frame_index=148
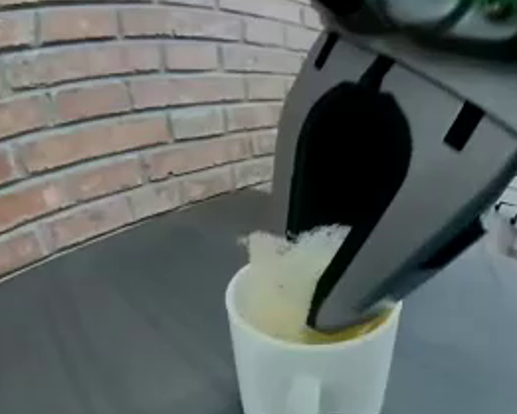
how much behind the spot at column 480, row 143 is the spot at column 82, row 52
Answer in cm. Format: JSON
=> {"result_cm": 35.1}
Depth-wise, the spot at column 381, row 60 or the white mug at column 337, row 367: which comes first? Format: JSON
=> {"result": "white mug at column 337, row 367"}
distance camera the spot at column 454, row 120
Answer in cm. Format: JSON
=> {"result_cm": 9.1}
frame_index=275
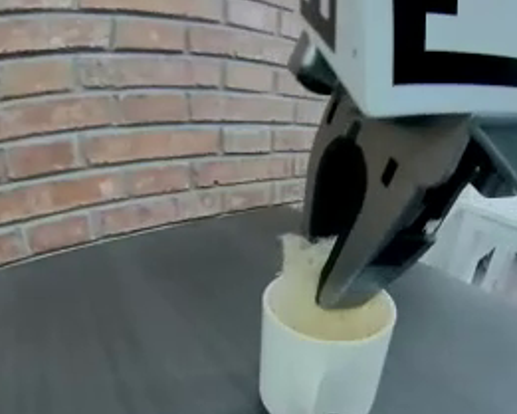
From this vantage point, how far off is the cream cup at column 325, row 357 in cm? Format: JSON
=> {"result_cm": 13.9}
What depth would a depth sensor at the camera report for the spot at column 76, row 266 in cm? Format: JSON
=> {"result_cm": 42.5}
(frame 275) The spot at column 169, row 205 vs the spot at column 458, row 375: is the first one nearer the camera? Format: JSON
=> {"result": false}
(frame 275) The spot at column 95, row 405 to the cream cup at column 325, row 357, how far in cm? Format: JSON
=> {"result_cm": 19.0}
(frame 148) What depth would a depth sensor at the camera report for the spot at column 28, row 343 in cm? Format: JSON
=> {"result_cm": 24.8}
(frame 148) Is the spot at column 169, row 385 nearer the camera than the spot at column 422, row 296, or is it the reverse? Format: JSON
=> {"result": "spot at column 169, row 385"}
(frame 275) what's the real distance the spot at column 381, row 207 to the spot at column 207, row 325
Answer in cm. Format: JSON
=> {"result_cm": 23.8}
